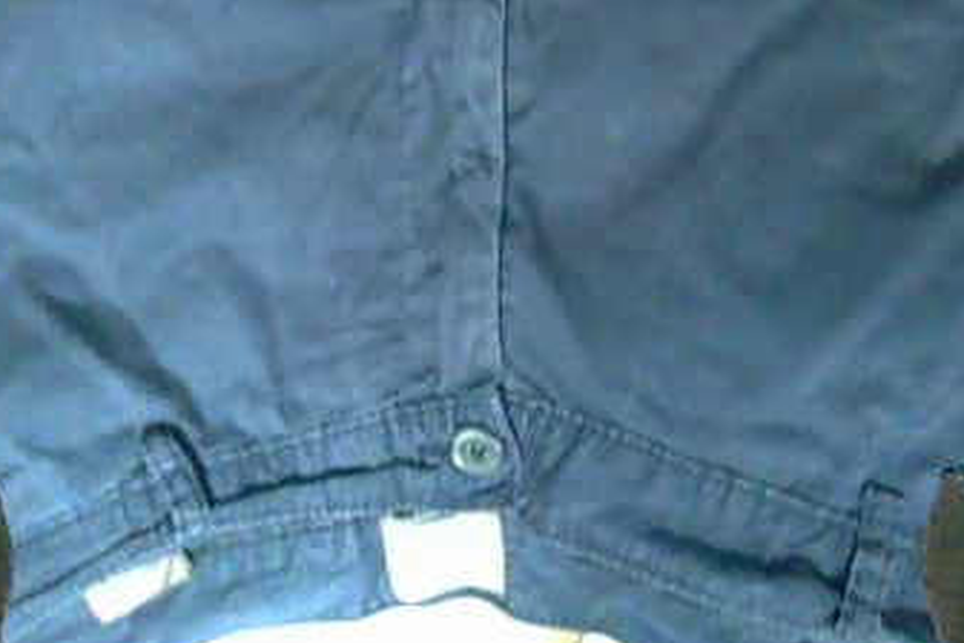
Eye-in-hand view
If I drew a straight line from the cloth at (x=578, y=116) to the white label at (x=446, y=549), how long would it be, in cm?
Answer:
The distance is about 14.4 centimetres.
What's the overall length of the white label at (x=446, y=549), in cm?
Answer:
That's around 3.8 centimetres.
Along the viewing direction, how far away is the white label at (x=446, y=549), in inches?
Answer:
The camera is 11.7 inches from the white label at (x=446, y=549).
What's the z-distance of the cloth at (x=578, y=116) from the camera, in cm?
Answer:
Looks like 26.1 centimetres.
